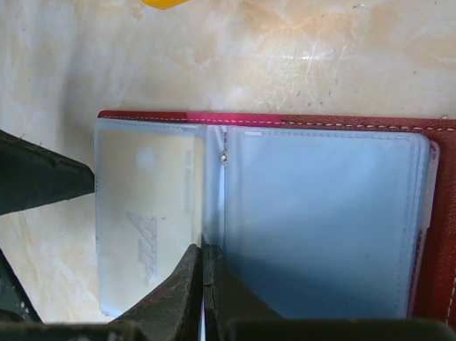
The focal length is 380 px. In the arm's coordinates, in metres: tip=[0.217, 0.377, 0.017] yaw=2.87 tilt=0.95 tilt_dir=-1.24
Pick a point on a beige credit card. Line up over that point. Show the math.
Beige credit card: at (149, 159)
Going straight down, the gripper lands at: (216, 248)
Error right in the image ≈ -0.025 m
Error up in the image ≈ 0.035 m
Image right, in the arm's axes = (cos(yaw), sin(yaw)) = (cos(2.87), sin(2.87)) = (-0.963, 0.268)
Image up, in the arm's axes = (-sin(yaw), cos(yaw)) = (-0.268, -0.963)
Move = error right × image right + error up × image up = -0.025 × (-0.963, 0.268) + 0.035 × (-0.268, -0.963) = (0.015, -0.040) m
Target = tip + move = (0.217, 0.377) + (0.015, -0.040) = (0.232, 0.337) m
Distance to move = √(0.015² + (-0.040)²) = 0.043 m
Lined up before the move (within 0.02 m)? 0.043 ≥ 0.02, so no
